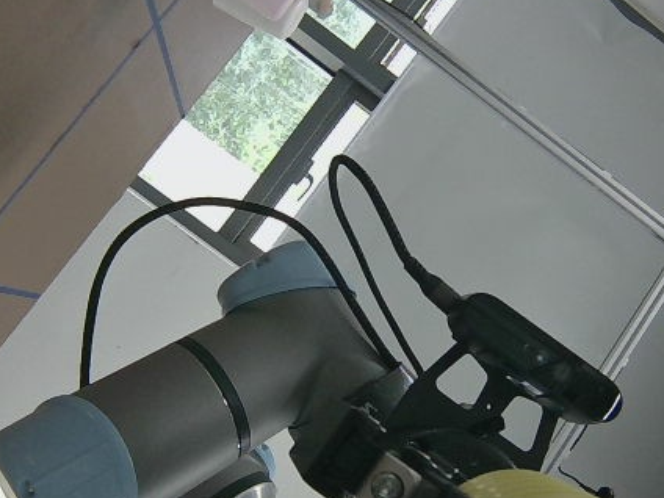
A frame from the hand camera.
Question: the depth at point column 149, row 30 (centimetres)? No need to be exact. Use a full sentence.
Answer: The distance from the camera to point column 149, row 30 is 92 centimetres.

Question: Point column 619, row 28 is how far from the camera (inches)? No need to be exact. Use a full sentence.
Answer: In this image, the depth of point column 619, row 28 is roughly 114 inches.

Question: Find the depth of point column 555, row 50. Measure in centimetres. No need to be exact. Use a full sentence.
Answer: The camera sees point column 555, row 50 at a depth of 287 centimetres.

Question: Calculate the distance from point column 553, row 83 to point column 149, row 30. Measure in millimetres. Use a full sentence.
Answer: Point column 553, row 83 and point column 149, row 30 sit about 2251 millimetres from each other.

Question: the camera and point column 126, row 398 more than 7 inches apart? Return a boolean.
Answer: true

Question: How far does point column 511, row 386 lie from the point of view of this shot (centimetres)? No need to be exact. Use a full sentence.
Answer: Point column 511, row 386 appears at a camera distance of 34 centimetres.

